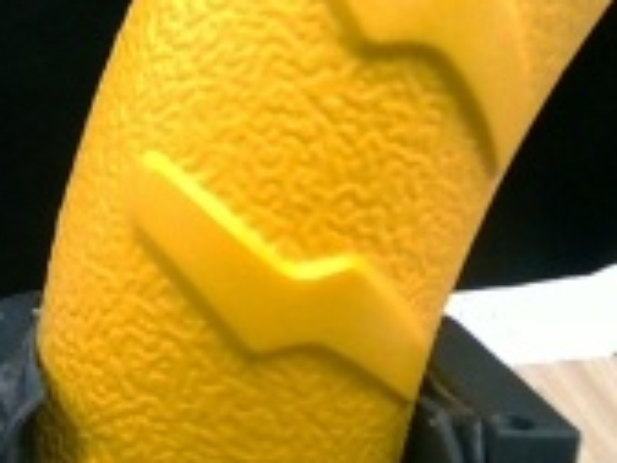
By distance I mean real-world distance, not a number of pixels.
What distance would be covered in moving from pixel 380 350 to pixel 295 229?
1.4 centimetres

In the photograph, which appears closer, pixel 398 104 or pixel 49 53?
pixel 398 104

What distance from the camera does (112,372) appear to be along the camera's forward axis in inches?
2.82

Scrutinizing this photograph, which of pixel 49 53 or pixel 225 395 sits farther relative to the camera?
pixel 49 53

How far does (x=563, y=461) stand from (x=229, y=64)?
4.6 centimetres

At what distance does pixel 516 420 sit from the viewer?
7.6cm

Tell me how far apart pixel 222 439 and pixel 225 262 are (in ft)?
0.054

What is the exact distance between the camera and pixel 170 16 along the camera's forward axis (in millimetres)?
70

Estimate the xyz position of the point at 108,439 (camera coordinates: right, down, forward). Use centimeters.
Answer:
(-1.9, 2.0, 7.2)

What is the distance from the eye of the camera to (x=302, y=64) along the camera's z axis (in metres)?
0.067

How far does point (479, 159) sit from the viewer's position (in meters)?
0.074

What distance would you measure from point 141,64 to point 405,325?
3.3cm

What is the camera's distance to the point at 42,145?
3.899 ft

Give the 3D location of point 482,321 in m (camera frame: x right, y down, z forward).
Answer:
(0.297, 0.162, 1.492)

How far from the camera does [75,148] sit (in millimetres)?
1207

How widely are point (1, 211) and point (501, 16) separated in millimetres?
1267

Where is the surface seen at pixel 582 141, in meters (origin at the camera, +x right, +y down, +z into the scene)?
(0.432, -0.141, 1.442)

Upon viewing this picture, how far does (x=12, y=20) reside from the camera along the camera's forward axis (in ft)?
3.564

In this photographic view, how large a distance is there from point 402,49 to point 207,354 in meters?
0.030

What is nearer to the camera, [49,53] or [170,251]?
[170,251]

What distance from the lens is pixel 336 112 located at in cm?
6.8
